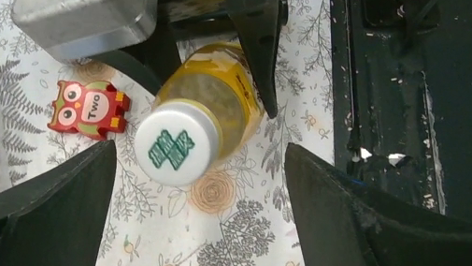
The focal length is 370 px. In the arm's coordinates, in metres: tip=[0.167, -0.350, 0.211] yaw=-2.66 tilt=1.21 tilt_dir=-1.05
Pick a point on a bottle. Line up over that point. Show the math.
Bottle: at (207, 109)
Where the gripper would land: (200, 151)
Error right in the picture ≈ 0.004 m
Error up in the picture ≈ 0.014 m
Picture right, in the arm's axes = (cos(yaw), sin(yaw)) = (cos(-2.66), sin(-2.66)) = (-0.886, -0.463)
Picture up, in the arm's axes = (-sin(yaw), cos(yaw)) = (0.463, -0.886)
Move = error right · picture right + error up · picture up = 0.004 · (-0.886, -0.463) + 0.014 · (0.463, -0.886) = (0.003, -0.014) m
Goal = tip + move = (0.167, -0.350) + (0.003, -0.014) = (0.170, -0.364) m
Distance to move = √(0.003² + (-0.014)²) = 0.014 m
Lined up before moving (within 0.02 m)? 0.014 < 0.02, so yes
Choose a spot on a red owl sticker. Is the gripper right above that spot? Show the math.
Red owl sticker: at (92, 109)
Where the gripper would land: (200, 151)
Error right in the picture ≈ -0.119 m
Error up in the picture ≈ 0.077 m
Picture right, in the arm's axes = (cos(yaw), sin(yaw)) = (cos(-2.66), sin(-2.66)) = (-0.886, -0.463)
Picture up, in the arm's axes = (-sin(yaw), cos(yaw)) = (0.463, -0.886)
Move = error right · picture right + error up · picture up = -0.119 · (-0.886, -0.463) + 0.077 · (0.463, -0.886) = (0.141, -0.013) m
Goal = tip + move = (0.167, -0.350) + (0.141, -0.013) = (0.308, -0.363) m
Distance to move = √(0.141² + (-0.013)²) = 0.142 m
Lined up (within 0.02 m)? 0.142 ≥ 0.02, so no
